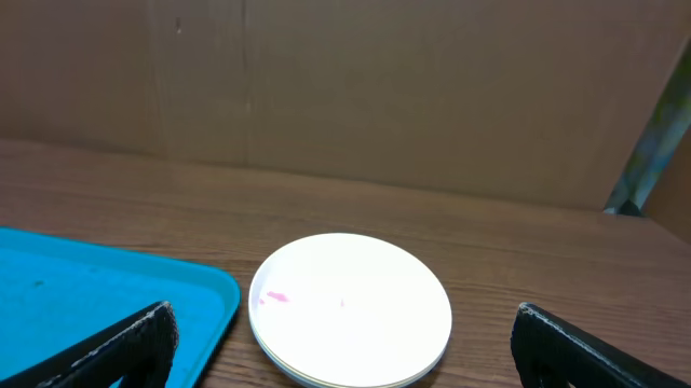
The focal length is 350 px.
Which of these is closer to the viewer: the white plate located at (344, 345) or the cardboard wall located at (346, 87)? white plate
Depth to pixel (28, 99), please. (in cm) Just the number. 61.1
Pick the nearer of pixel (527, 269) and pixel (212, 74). pixel (527, 269)
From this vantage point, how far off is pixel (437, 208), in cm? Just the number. 57.4
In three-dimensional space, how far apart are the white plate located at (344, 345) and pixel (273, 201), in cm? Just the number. 29.3
